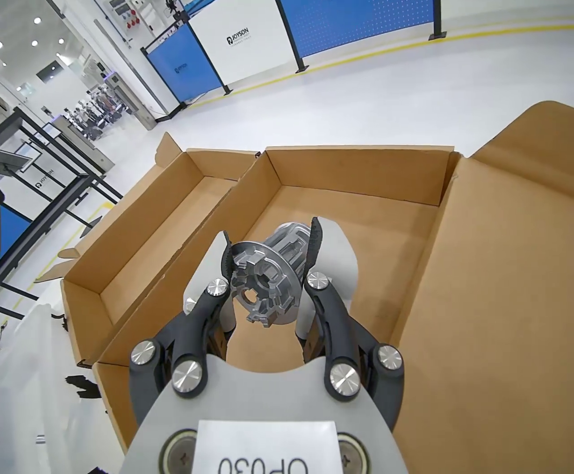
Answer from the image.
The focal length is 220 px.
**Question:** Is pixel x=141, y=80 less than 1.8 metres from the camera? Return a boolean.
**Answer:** False

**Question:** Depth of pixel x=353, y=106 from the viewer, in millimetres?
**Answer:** 1666 millimetres

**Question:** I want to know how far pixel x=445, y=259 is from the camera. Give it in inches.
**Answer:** 5.8 inches

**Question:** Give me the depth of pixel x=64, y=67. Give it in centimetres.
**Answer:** 369.6 centimetres

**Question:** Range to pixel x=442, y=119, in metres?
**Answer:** 1.181 metres

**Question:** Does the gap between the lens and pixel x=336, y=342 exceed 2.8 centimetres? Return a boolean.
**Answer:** True

